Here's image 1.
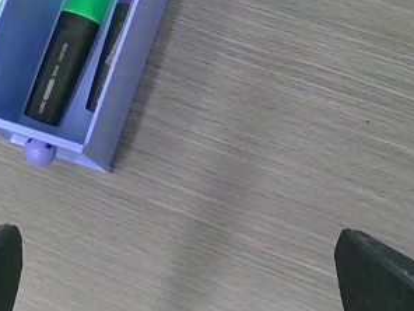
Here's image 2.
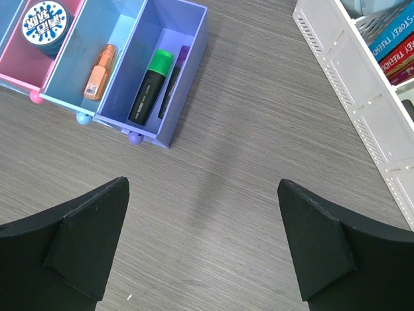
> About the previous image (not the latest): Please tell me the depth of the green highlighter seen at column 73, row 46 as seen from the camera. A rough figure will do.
0.35 m
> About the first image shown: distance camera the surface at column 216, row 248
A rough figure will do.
0.34 m
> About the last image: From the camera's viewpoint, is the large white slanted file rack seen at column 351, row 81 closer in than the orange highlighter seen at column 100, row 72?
yes
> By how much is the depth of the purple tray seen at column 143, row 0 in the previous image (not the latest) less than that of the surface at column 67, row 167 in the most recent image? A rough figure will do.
0.05 m
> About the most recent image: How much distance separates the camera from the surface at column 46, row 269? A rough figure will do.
0.07 m
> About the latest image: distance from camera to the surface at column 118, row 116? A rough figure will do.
0.33 m
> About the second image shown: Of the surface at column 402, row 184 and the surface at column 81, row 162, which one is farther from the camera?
the surface at column 81, row 162
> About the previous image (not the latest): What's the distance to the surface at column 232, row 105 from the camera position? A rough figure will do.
0.36 m
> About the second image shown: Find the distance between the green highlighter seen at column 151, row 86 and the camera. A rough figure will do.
0.35 m
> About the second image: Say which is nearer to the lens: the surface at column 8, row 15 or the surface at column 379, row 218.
the surface at column 379, row 218
